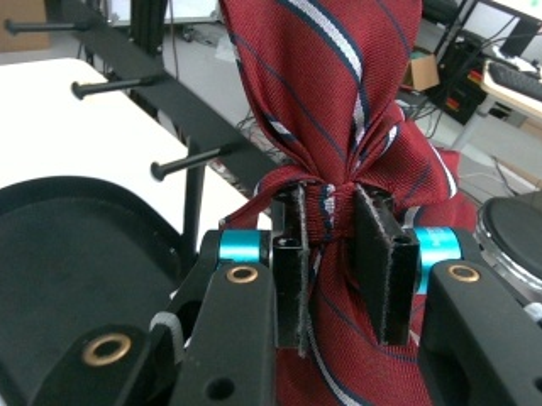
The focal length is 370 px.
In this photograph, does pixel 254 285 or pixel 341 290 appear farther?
pixel 341 290

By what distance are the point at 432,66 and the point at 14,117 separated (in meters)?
2.521

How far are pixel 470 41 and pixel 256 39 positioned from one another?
2685mm

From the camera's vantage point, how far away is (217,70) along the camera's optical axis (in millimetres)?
2080

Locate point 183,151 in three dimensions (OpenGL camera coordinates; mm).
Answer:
(-107, 64, -461)

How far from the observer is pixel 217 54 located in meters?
2.195

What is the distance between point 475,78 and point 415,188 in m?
2.700

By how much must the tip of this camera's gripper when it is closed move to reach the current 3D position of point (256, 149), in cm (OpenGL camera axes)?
(-2.1, 3.1, -5.9)

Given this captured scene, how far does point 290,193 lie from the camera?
94 millimetres

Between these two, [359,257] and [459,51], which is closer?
[359,257]

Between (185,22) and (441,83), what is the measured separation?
1728 millimetres

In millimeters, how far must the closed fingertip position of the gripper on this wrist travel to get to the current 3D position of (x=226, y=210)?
307

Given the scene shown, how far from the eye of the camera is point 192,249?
293 millimetres

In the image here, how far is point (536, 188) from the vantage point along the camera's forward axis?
213.4 centimetres

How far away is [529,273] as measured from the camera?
0.857 meters

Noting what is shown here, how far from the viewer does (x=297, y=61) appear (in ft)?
0.290

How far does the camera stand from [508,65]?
48.27 inches

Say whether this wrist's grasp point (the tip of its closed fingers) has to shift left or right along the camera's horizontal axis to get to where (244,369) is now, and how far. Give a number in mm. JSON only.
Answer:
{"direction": "left", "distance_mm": 18}

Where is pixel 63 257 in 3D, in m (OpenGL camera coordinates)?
(-0.173, -0.046, -0.316)

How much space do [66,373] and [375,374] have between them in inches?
2.67

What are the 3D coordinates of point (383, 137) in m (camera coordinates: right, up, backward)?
(0.030, 0.017, -0.095)

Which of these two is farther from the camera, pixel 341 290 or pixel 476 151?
pixel 476 151

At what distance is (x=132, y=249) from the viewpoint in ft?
1.111

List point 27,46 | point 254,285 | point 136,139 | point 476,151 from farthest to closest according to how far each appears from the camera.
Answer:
point 476,151 > point 27,46 > point 136,139 > point 254,285

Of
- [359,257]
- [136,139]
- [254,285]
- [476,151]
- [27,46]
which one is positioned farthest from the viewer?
[476,151]

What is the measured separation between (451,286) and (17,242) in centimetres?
35.0

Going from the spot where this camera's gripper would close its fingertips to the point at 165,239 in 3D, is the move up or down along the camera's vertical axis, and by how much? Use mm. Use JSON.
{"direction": "down", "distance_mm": 27}
